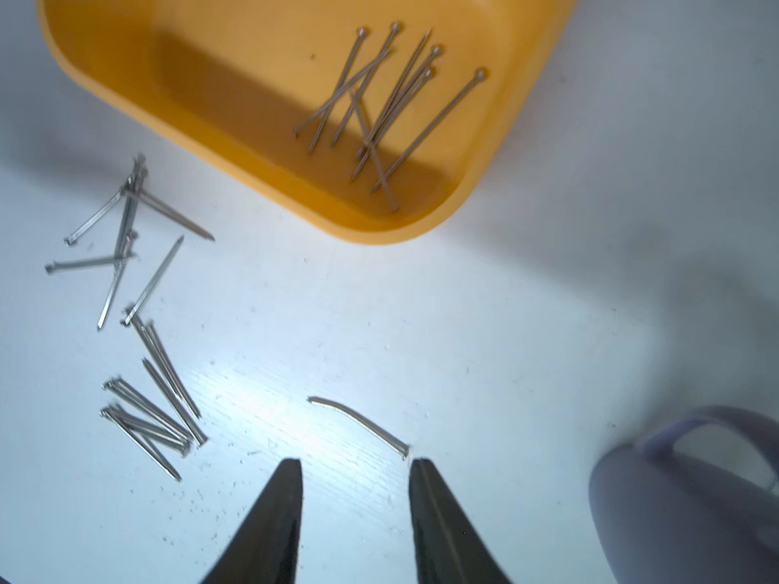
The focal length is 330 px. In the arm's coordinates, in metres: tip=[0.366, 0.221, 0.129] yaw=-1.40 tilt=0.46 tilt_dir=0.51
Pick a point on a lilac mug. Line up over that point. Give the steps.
Lilac mug: at (694, 504)
Spot straight below the gripper: (384, 365)
Gap right in the image: about 0.138 m
Gap up in the image: about -0.037 m
Image right, in the arm's axes = (cos(yaw), sin(yaw)) = (cos(-1.40), sin(-1.40)) = (0.170, -0.985)
Image up, in the arm's axes = (-sin(yaw), cos(yaw)) = (0.985, 0.170)
Move = gap right * image right + gap up * image up = 0.138 * (0.170, -0.985) + (-0.037) * (0.985, 0.170) = (-0.013, -0.142) m
New position = tip + move = (0.366, 0.221) + (-0.013, -0.142) = (0.353, 0.079) m
Length of the move = sqrt((-0.013)^2 + (-0.142)^2) = 0.143 m
Already lined up (within 0.02 m)? 0.143 >= 0.02, so no
